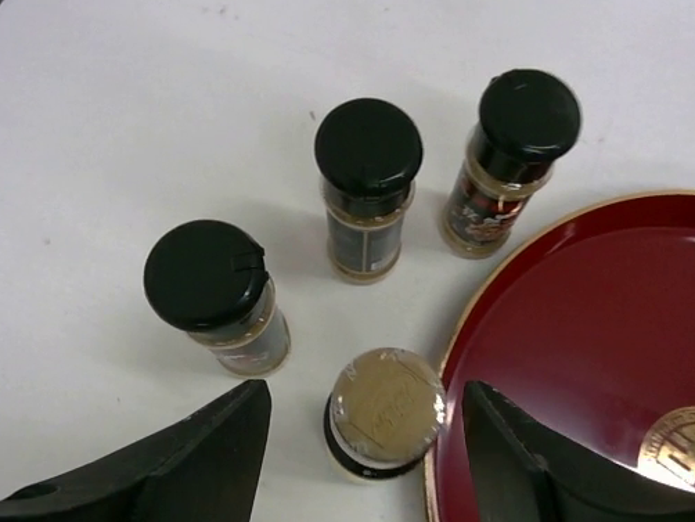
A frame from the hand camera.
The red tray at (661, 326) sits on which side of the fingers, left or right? Right.
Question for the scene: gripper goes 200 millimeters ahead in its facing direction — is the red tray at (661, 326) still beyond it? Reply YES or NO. NO.
